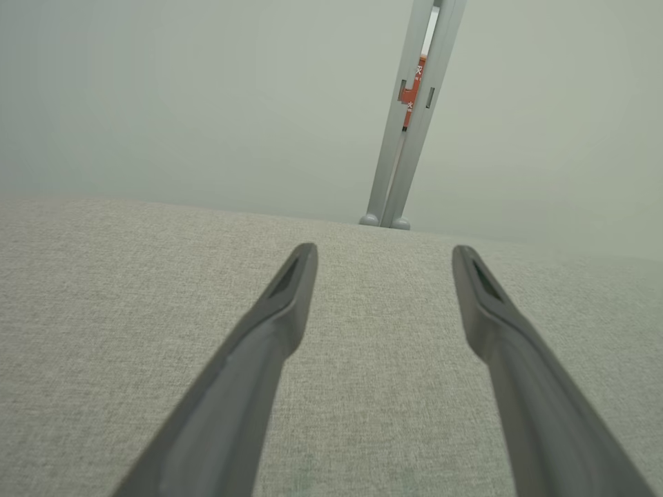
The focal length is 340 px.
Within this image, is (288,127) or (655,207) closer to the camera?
(288,127)

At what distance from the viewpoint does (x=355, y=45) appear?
520 millimetres

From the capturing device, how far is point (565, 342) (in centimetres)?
24.5

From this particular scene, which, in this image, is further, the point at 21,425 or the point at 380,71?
the point at 380,71

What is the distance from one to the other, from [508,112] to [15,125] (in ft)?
2.789

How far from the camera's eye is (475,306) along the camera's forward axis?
0.254 ft

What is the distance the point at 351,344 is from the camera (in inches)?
8.65

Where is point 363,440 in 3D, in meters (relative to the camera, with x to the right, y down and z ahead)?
(0.017, 0.096, 0.170)

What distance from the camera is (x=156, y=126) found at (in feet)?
1.926

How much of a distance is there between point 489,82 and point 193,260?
0.561 metres

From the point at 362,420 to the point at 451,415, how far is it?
5.1cm

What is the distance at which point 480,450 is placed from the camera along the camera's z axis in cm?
17.1

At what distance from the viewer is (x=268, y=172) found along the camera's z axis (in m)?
0.635

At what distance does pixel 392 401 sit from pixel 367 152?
0.503 meters

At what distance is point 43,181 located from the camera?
637 mm

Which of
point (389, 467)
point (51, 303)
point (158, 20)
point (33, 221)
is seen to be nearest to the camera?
point (389, 467)

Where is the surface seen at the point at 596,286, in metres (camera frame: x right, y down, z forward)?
(0.287, 0.041, 0.332)

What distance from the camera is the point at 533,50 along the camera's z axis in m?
0.522

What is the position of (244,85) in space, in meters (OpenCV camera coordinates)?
(-0.139, -0.264, 0.553)

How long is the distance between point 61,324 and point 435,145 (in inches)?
23.11

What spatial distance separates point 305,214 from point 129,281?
45.6cm

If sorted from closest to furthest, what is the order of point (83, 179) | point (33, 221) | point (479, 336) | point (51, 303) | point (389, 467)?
point (479, 336)
point (389, 467)
point (51, 303)
point (33, 221)
point (83, 179)

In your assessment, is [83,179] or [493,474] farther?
[83,179]
